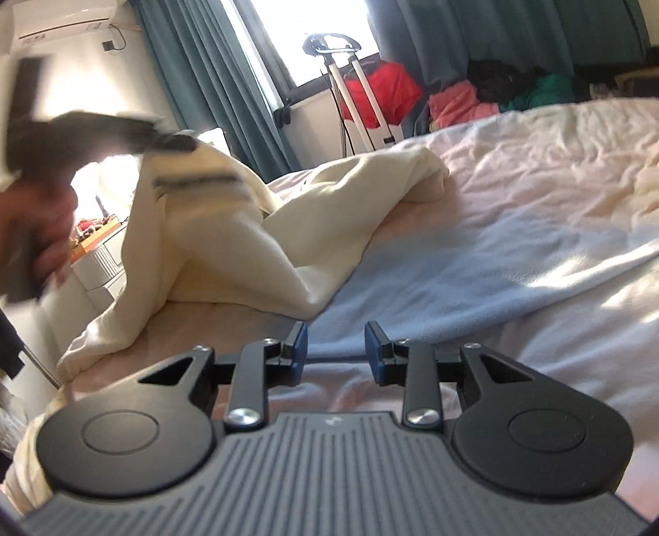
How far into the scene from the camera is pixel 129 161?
152.5cm

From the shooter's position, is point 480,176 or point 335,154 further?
point 335,154

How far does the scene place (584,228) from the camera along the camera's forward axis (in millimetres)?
216

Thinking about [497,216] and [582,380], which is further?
[497,216]

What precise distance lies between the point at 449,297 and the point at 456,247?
0.07 meters

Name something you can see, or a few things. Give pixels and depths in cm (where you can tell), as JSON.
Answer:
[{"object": "cream garment", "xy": [264, 231]}, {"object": "bed", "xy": [515, 231], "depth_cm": 26.1}]

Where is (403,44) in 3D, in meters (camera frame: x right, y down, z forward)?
(0.344, -1.067, 1.237)

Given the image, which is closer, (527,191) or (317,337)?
(317,337)

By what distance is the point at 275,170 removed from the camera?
6.149ft

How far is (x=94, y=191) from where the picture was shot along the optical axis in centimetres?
131.8

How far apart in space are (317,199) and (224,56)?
6.001 ft

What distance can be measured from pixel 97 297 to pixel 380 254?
57.58 inches

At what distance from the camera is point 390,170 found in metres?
0.33

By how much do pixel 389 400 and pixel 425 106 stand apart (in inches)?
55.16

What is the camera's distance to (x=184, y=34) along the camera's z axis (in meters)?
1.49

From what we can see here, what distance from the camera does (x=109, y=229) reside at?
110.0cm

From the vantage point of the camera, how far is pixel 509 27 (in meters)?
1.01

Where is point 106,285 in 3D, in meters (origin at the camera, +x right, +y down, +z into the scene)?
(-0.975, 0.116, 1.041)
